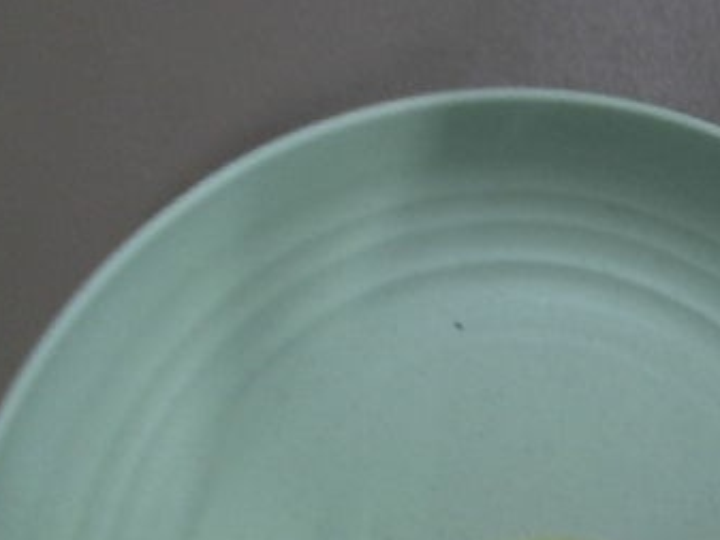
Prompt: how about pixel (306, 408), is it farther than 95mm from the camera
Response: yes

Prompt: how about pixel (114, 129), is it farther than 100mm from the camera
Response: yes

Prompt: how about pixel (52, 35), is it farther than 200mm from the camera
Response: yes

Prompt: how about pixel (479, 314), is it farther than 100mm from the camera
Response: yes

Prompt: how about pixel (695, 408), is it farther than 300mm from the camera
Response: no

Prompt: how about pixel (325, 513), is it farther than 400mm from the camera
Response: no

